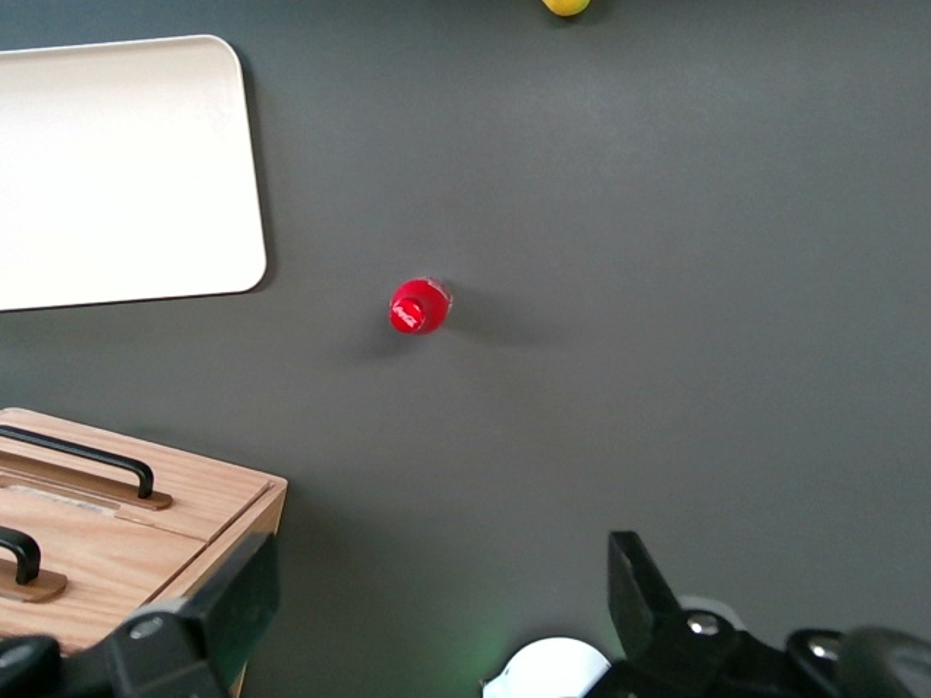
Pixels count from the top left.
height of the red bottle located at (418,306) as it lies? 11.6cm
